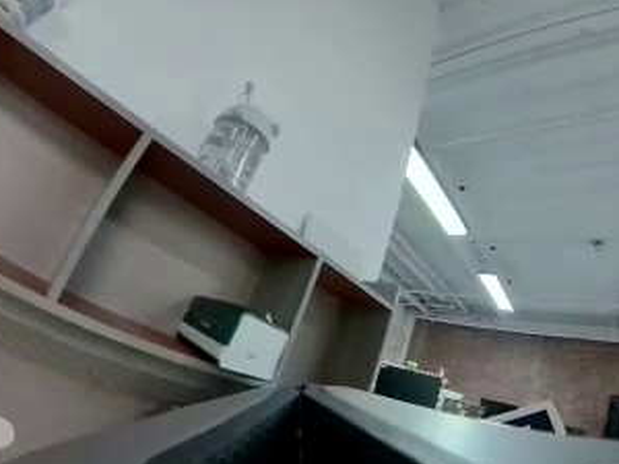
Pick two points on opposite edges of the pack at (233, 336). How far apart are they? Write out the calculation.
True span ≈ 7.4 cm
Edge pixels: (219, 365), (246, 310)
Apparent span = √((246 − 219)² + (365 − 310)²) = 61 px
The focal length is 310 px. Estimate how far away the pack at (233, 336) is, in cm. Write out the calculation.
Depth = focal length × true span ÷ apparent span = 310 × 7.4 ÷ 61 = 37.6 cm
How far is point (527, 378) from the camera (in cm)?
411.1
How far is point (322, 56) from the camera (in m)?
0.72
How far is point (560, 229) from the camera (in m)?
2.54
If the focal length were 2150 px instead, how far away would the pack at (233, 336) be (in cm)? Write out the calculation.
Depth = focal length × true span ÷ apparent span = 2150 × 7.4 ÷ 61 = 260.8 cm
